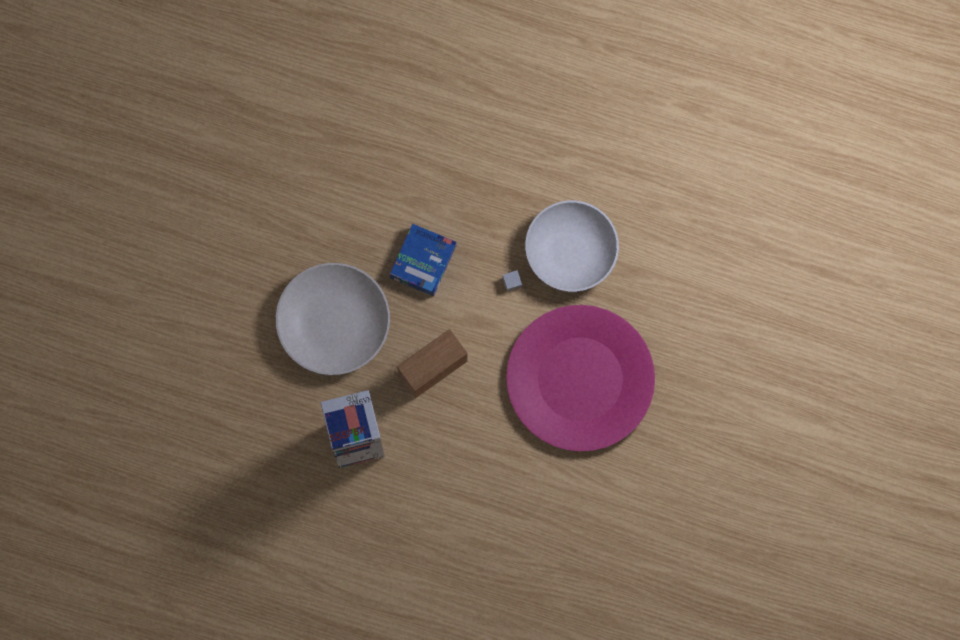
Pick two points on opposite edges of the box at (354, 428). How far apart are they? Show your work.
Actual span ~ 6.7 cm
Opposite edges: (328, 435), (376, 423)
Span in the image = sqrt((376 - 328)**2 + (435 - 423)**2) = 49 px
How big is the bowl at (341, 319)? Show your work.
Actual span ~ 16.6 cm
Opposite edges: (276, 319), (389, 319)
Span in the image = 389 - 276 = 113 px
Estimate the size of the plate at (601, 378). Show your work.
Actual span ~ 21.6 cm
Opposite edges: (507, 378), (654, 378)
Span in the image = 654 - 507 = 147 px
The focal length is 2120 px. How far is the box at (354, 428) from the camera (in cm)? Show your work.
Depth = focal length * actual span / span in the image = 2120 * 6.7 / 49 = 289.9 cm
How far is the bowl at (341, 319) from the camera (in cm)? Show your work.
Depth = focal length * actual span / span in the image = 2120 * 16.6 / 113 = 311.4 cm
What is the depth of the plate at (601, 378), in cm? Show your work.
Depth = focal length * actual span / span in the image = 2120 * 21.6 / 147 = 311.5 cm
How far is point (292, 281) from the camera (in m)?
3.116
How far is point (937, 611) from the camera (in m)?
3.064
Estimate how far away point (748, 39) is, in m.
3.233
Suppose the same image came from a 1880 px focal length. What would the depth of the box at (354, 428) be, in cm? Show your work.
Depth = focal length * actual span / span in the image = 1880 * 6.7 / 49 = 257.1 cm
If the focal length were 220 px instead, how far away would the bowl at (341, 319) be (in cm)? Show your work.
Depth = focal length * actual span / span in the image = 220 * 16.6 / 113 = 32.3 cm
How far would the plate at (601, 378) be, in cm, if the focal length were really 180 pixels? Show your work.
Depth = focal length * actual span / span in the image = 180 * 21.6 / 147 = 26.4 cm
